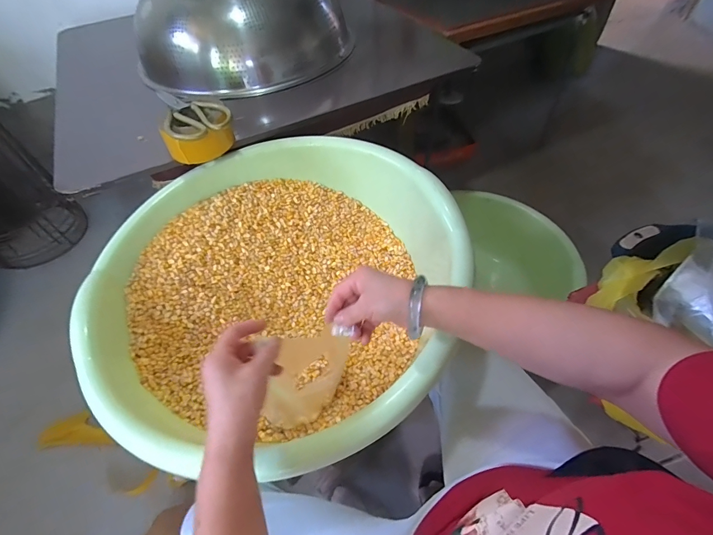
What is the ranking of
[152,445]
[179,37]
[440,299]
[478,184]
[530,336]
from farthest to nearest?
[478,184], [179,37], [152,445], [440,299], [530,336]

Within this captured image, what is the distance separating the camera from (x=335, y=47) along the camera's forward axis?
0.90 m

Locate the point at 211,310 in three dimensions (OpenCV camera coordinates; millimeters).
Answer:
(-246, 72, 597)

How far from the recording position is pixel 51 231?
4.385 ft

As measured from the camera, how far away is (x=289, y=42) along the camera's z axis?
0.87 metres

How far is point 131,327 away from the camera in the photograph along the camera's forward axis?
545 millimetres

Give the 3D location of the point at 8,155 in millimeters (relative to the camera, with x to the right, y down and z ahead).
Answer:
(-1164, -375, 1175)

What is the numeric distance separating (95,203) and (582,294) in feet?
5.65

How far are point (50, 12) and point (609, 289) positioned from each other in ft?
5.77

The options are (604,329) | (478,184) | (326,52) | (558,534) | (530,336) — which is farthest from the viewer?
(478,184)

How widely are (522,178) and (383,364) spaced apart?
1562 mm

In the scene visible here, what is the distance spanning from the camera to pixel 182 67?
0.83 metres

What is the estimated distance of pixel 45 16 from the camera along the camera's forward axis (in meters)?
1.17

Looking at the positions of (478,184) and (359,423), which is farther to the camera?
(478,184)

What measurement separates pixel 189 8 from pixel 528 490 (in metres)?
1.08

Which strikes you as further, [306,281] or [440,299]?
[306,281]

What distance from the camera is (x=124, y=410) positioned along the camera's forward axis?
0.43 m

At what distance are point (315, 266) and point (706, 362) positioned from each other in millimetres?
556

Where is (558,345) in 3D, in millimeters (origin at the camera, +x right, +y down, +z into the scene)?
(182, 70, 317)

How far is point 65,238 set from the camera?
4.545ft

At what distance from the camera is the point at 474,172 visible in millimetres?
1808

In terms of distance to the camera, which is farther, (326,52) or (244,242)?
(326,52)

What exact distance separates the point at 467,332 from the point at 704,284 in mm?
438
